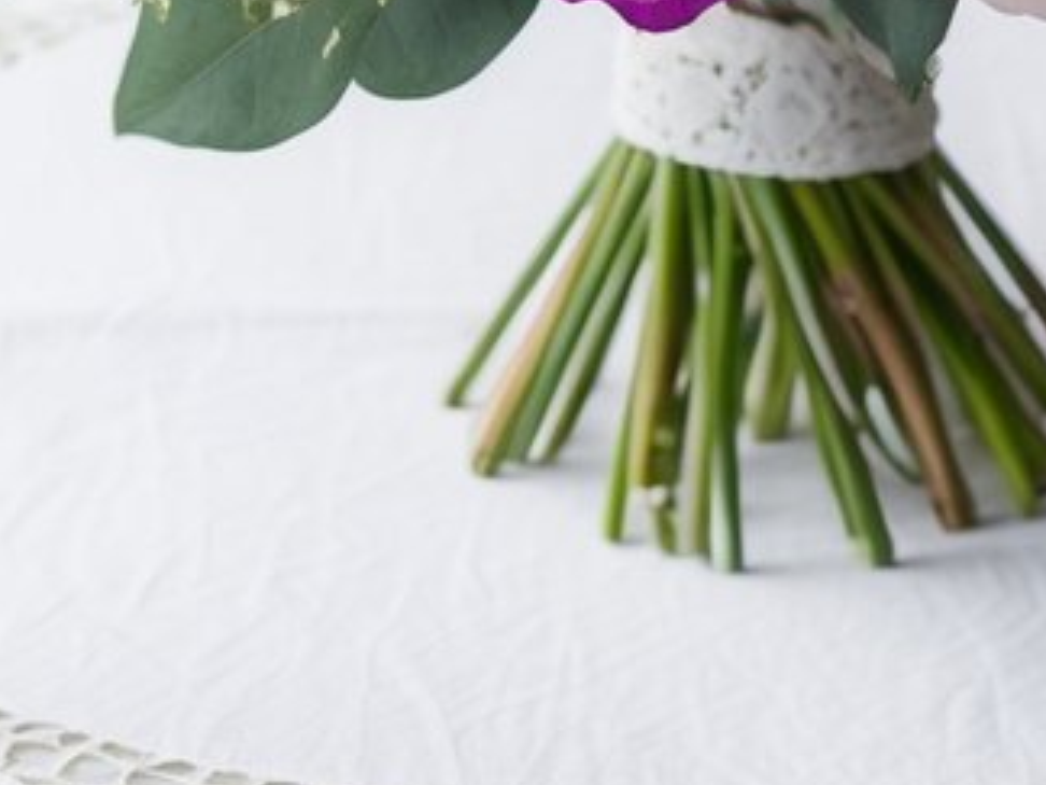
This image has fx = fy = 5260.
Query: How far away does the white ribbon wrap sit from the point where this was shot?
Result: 34.0 in
Query: How far into the scene is point (314, 282), counting from the camera?
Result: 37.4 in
Query: Estimate, in the real 3D scene, the distance from the green stem bundle located at (782, 347) to the white ribbon wrap located at (766, 101).
Result: 2.0 in
Query: Depth of the green stem bundle from the viewer?
Result: 35.0 in
Query: Distance from camera to point (924, 308): does it exceed 60 in? Return a boolean.
Result: false
Query: Depth to point (266, 250), please.
Result: 37.9 in
Query: Could you estimate how far point (799, 586) is from the camera?
Result: 33.4 in
